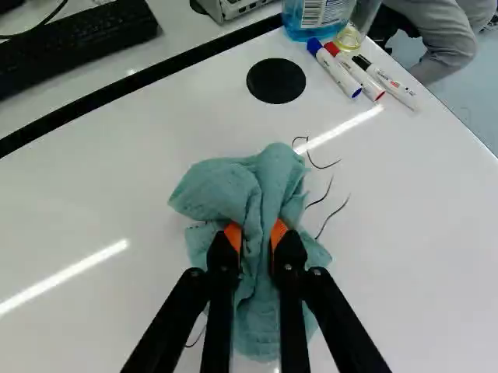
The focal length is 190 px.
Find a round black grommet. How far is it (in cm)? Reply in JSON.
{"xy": [275, 81], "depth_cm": 28.1}
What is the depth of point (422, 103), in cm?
26.8
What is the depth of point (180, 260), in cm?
20.6
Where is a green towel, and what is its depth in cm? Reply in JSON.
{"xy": [251, 190], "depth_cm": 14.9}
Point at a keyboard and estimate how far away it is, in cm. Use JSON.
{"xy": [94, 33], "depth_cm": 27.5}
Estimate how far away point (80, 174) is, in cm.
23.8
